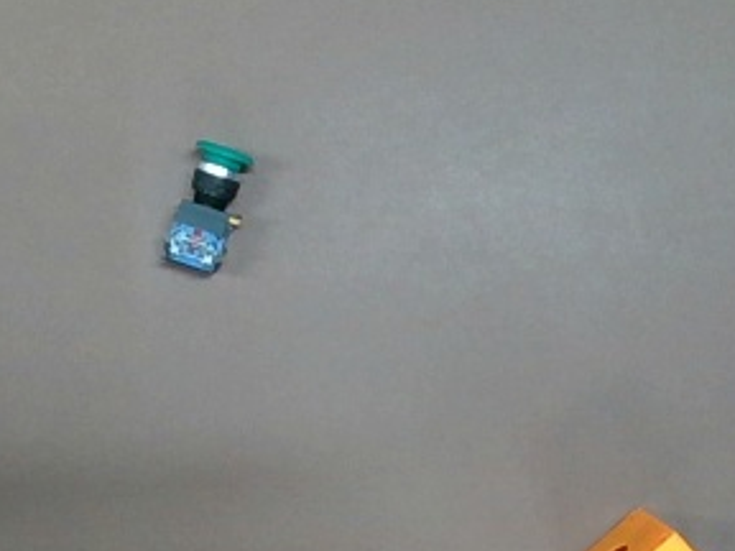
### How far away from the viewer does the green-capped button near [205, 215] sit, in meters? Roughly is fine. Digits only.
0.62

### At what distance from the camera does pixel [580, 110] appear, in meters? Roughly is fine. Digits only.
0.66

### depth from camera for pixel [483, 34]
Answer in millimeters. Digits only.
658

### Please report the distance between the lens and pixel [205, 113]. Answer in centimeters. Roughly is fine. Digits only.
65

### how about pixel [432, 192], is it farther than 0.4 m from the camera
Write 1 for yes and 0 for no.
1

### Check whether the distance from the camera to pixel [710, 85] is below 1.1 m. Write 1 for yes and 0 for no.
1

